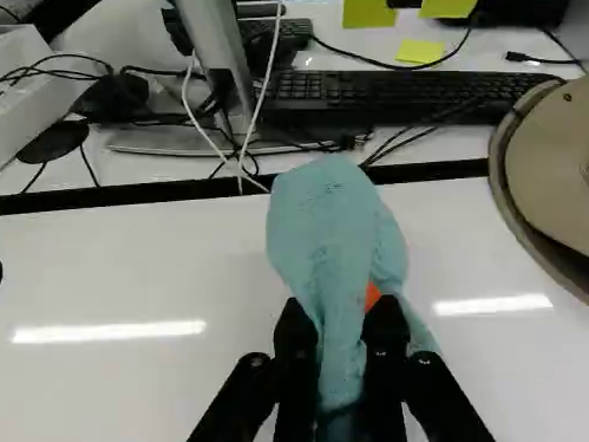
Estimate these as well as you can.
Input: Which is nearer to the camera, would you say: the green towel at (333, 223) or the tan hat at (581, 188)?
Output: the green towel
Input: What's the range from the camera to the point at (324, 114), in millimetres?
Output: 354 millimetres
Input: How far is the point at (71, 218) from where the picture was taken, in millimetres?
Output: 331 millimetres
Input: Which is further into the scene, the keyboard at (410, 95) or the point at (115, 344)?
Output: the keyboard at (410, 95)
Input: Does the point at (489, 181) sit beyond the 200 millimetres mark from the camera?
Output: yep
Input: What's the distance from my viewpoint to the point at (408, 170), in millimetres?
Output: 327 millimetres
